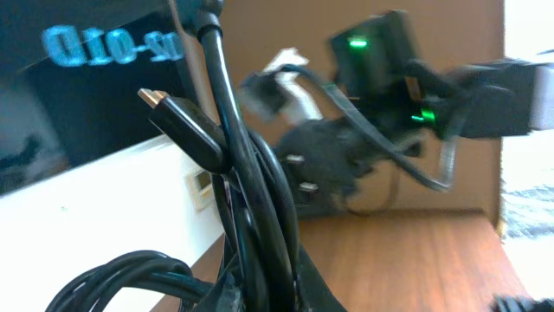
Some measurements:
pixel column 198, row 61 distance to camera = 39.5 inches
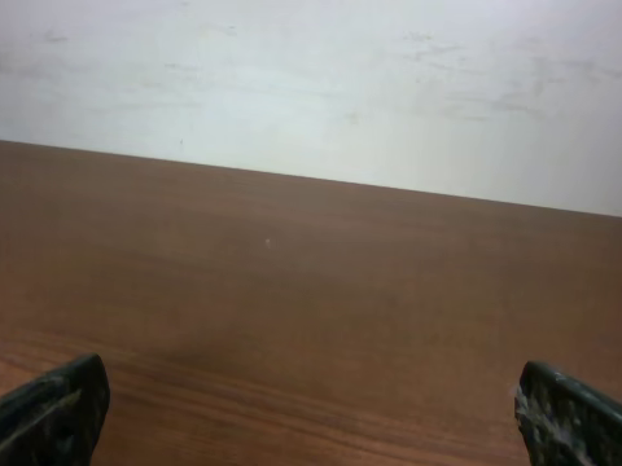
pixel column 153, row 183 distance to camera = 23.8 inches
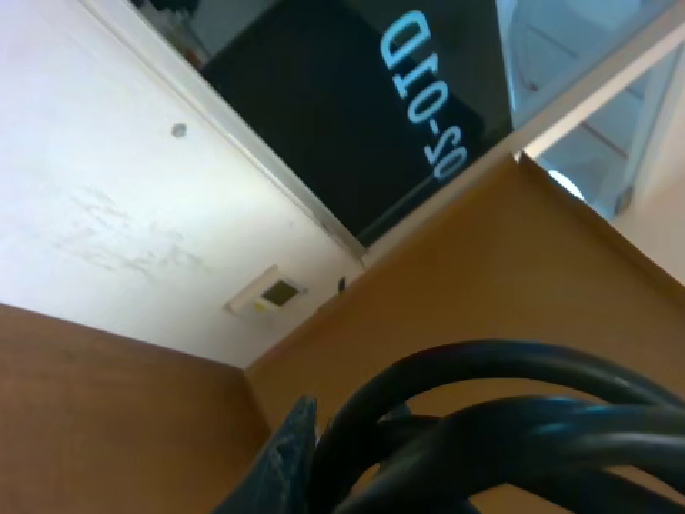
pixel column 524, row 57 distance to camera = 35.0 inches
